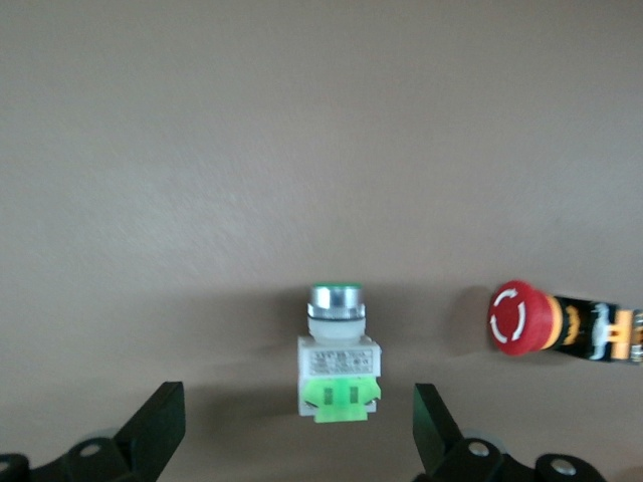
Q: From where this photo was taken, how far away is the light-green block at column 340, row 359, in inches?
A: The depth is 6.7 in.
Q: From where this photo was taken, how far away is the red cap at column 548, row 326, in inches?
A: The depth is 7.3 in.
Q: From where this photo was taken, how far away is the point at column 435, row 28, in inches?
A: The depth is 8.4 in.
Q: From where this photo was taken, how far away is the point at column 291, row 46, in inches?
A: The depth is 8.0 in.
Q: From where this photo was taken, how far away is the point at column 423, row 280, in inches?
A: The depth is 8.2 in.
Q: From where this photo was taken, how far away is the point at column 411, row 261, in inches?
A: The depth is 8.2 in.
